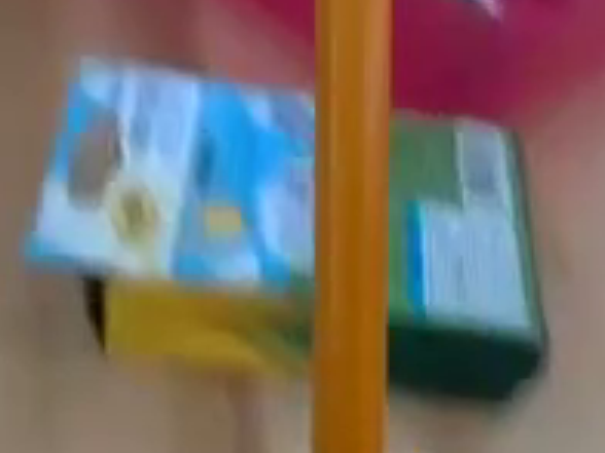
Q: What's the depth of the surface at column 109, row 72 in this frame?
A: Close to 25.9 cm.
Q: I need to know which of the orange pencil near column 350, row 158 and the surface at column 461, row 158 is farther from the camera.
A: The surface at column 461, row 158, I'd say.
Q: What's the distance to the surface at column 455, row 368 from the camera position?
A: It's about 22.9 cm away.
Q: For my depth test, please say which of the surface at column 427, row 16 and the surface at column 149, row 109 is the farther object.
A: My answer is the surface at column 427, row 16.
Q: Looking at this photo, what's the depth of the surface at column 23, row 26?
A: 31.4 cm from the camera.
